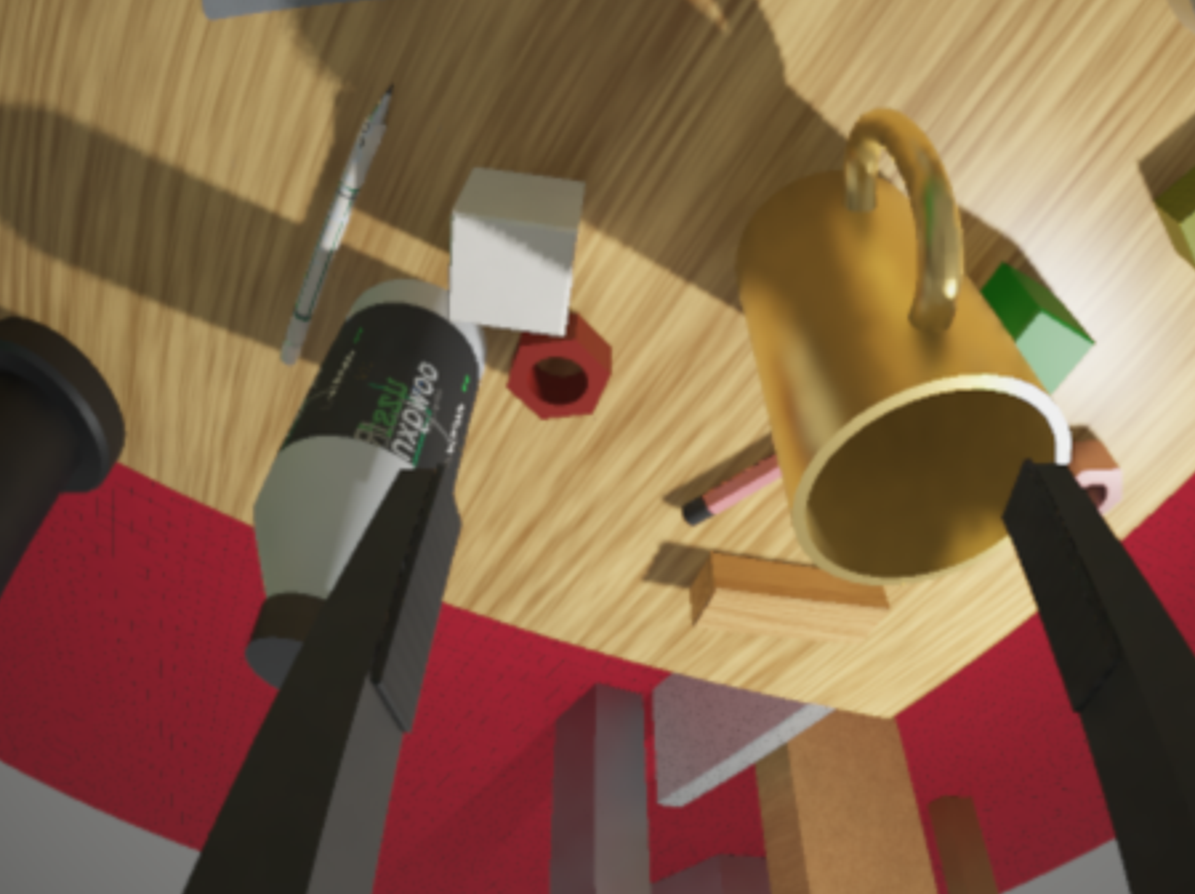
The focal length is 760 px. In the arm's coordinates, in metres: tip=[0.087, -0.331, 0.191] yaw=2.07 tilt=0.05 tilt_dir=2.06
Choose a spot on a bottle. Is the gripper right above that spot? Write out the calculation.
Bottle: at (355, 448)
Going straight down, the gripper lands at: (684, 162)
Error right in the picture: about -0.089 m
Error up in the picture: about -0.039 m
Picture right, in the arm's axes = (cos(yaw), sin(yaw)) = (cos(2.07), sin(2.07)) = (-0.479, 0.878)
Picture up, in the arm's axes = (-sin(yaw), cos(yaw)) = (-0.878, -0.479)
Move = error right * picture right + error up * picture up = -0.089 * (-0.479, 0.878) + (-0.039) * (-0.878, -0.479) = (0.077, -0.059) m
Goal = tip + move = (0.087, -0.331) + (0.077, -0.059) = (0.164, -0.390) m
Distance to move = sqrt(0.077^2 + (-0.059)^2) = 0.097 m
Lined up (within 0.02 m)? 0.097 >= 0.02, so no
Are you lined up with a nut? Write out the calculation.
Nut: at (560, 387)
Going straight down, the gripper lands at: (684, 162)
Error right in the picture: about -0.044 m
Error up in the picture: about -0.081 m
Picture right, in the arm's axes = (cos(yaw), sin(yaw)) = (cos(2.07), sin(2.07)) = (-0.479, 0.878)
Picture up, in the arm's axes = (-sin(yaw), cos(yaw)) = (-0.878, -0.479)
Move = error right * picture right + error up * picture up = -0.044 * (-0.479, 0.878) + (-0.081) * (-0.878, -0.479) = (0.092, 0.000) m
Goal = tip + move = (0.087, -0.331) + (0.092, 0.000) = (0.179, -0.331) m
Distance to move = sqrt(0.092^2 + 0.000^2) = 0.092 m
Lined up (within 0.02 m)? 0.092 >= 0.02, so no
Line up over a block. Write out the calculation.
Block: at (514, 251)
Going straight down, the gripper lands at: (684, 162)
Error right in the picture: about -0.049 m
Error up in the picture: about -0.011 m
Picture right, in the arm's axes = (cos(yaw), sin(yaw)) = (cos(2.07), sin(2.07)) = (-0.479, 0.878)
Picture up, in the arm's axes = (-sin(yaw), cos(yaw)) = (-0.878, -0.479)
Move = error right * picture right + error up * picture up = -0.049 * (-0.479, 0.878) + (-0.011) * (-0.878, -0.479) = (0.033, -0.038) m
Goal = tip + move = (0.087, -0.331) + (0.033, -0.038) = (0.120, -0.369) m
Distance to move = sqrt(0.033^2 + (-0.038)^2) = 0.050 m
Lined up to begin with (within 0.02 m)? 0.050 >= 0.02, so no
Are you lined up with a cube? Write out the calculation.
Cube: at (1039, 325)
Going straight down, the gripper lands at: (684, 162)
Error right in the picture: about 0.116 m
Error up in the picture: about -0.042 m
Picture right, in the arm's axes = (cos(yaw), sin(yaw)) = (cos(2.07), sin(2.07)) = (-0.479, 0.878)
Picture up, in the arm's axes = (-sin(yaw), cos(yaw)) = (-0.878, -0.479)
Move = error right * picture right + error up * picture up = 0.116 * (-0.479, 0.878) + (-0.042) * (-0.878, -0.479) = (-0.019, 0.122) m
Goal = tip + move = (0.087, -0.331) + (-0.019, 0.122) = (0.068, -0.209) m
Distance to move = sqrt((-0.019)^2 + 0.122^2) = 0.123 m
Lined up (within 0.02 m)? 0.123 >= 0.02, so no
